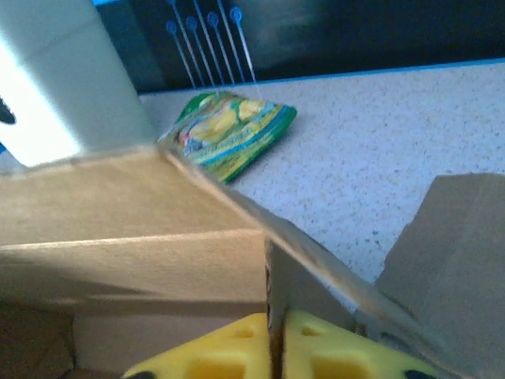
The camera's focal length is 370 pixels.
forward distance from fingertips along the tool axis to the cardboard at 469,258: 11cm
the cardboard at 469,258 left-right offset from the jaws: Right by 11cm
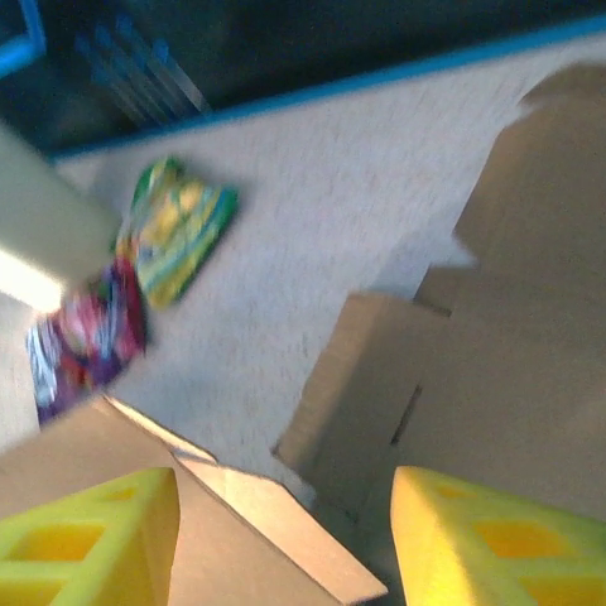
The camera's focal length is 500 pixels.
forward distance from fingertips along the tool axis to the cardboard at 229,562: 8cm
